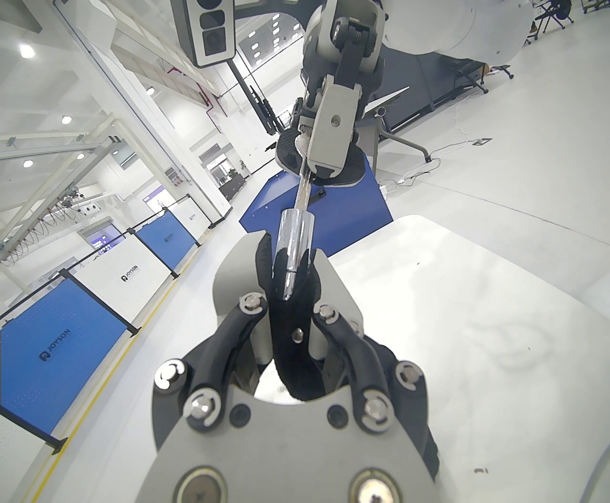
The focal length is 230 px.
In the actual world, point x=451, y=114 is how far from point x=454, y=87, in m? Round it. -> 0.91
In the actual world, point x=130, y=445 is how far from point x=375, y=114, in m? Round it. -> 3.16
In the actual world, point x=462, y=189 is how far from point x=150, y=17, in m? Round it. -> 6.79
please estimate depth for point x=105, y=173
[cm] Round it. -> 576
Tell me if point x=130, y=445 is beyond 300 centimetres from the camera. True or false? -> False
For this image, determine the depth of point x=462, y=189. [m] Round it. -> 1.64
